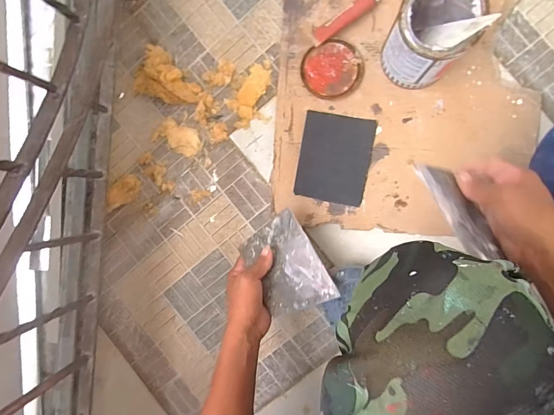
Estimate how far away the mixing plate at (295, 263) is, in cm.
52.3
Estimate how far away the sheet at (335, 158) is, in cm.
56.6
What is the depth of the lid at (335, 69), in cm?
57.1
